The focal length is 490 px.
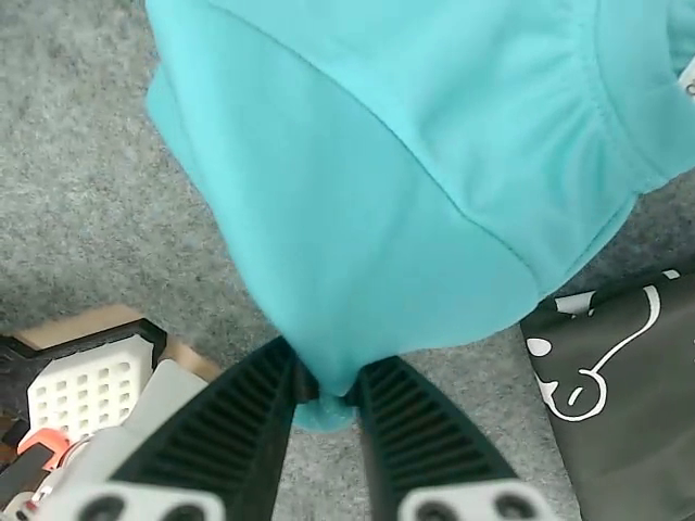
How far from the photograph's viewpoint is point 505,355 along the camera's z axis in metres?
0.242

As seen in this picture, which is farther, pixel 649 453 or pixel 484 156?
pixel 649 453

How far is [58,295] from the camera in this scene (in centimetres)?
22.6

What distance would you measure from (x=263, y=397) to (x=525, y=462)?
219 millimetres

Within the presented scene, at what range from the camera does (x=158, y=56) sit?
0.185 m

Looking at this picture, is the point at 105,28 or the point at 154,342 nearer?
the point at 105,28

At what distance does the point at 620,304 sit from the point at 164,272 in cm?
20.1

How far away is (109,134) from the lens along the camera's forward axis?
197 millimetres

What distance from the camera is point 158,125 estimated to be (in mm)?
194

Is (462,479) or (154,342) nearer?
(462,479)

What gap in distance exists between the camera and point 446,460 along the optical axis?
87 millimetres

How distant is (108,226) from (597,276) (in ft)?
0.718

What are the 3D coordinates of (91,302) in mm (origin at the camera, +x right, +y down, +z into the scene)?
(-123, 19, 227)

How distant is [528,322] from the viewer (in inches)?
8.74

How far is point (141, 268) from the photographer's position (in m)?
0.221

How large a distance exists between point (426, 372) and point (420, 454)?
6.27 inches

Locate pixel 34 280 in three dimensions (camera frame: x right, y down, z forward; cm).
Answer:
(-14.7, 0.9, 22.3)

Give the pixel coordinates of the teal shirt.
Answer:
(413, 185)
